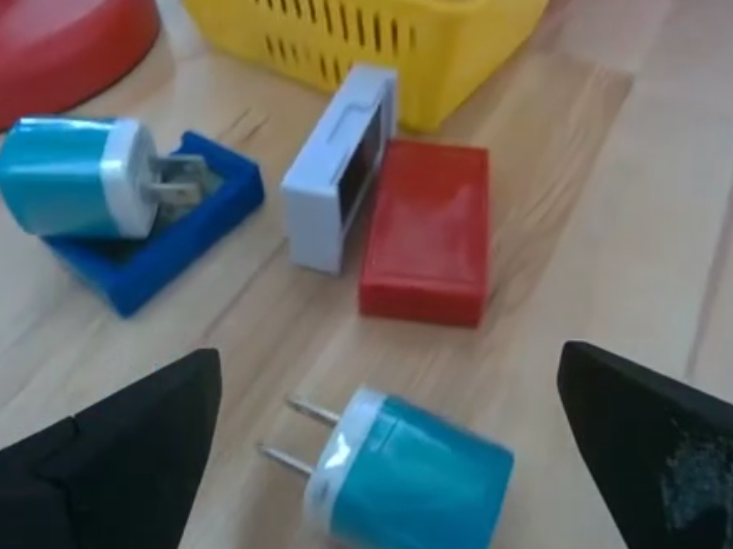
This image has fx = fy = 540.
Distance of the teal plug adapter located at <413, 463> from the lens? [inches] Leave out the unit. 4.0
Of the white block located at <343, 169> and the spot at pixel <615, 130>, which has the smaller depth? white block located at <343, 169>
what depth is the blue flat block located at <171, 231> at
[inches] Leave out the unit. 6.3
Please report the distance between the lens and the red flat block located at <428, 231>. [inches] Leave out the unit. 6.2
